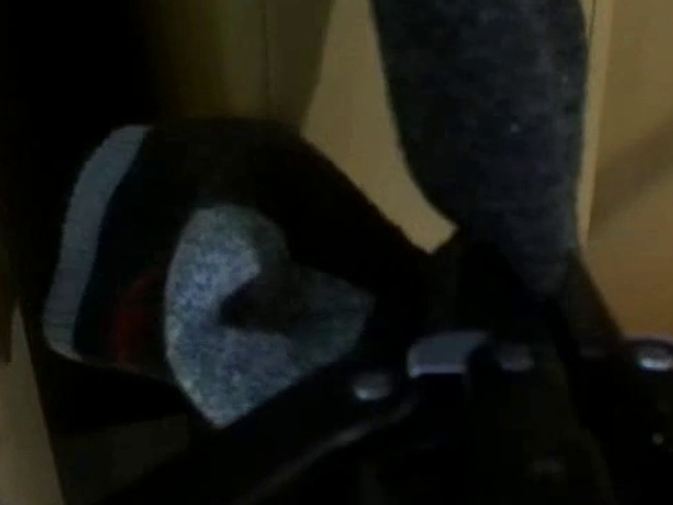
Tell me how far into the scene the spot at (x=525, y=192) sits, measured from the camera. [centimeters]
The camera sees the spot at (x=525, y=192) at a depth of 15.0 cm.
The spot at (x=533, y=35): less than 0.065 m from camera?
no
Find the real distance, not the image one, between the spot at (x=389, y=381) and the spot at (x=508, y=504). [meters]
The direct distance between the spot at (x=389, y=381) and the spot at (x=508, y=504) works out to 0.030 m.
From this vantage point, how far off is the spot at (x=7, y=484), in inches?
The distance from the camera to the spot at (x=7, y=484) is 12.0 in.
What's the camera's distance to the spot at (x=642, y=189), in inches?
The spot at (x=642, y=189) lies at roughly 24.0 in from the camera.
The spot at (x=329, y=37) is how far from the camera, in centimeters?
The z-distance from the camera to the spot at (x=329, y=37) is 25.9 cm.
